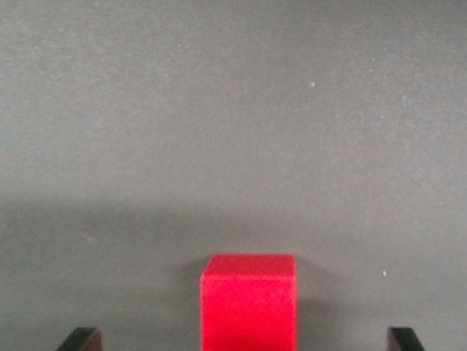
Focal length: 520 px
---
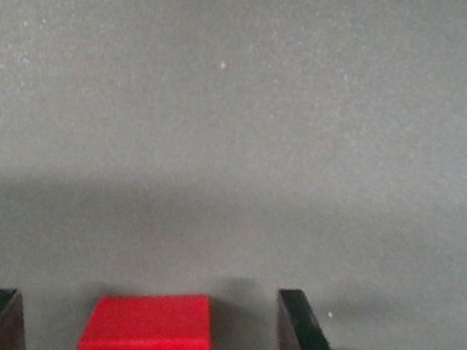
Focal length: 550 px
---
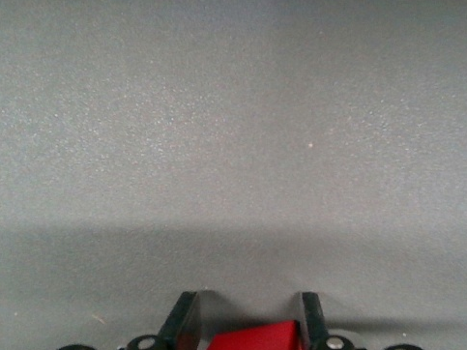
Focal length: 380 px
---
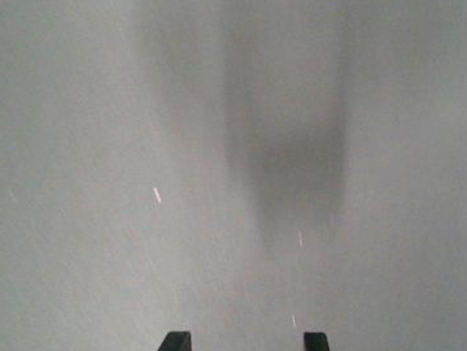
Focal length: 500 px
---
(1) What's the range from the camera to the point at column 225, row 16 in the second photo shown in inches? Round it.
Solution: 7 inches
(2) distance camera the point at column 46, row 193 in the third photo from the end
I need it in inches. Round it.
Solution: 7 inches
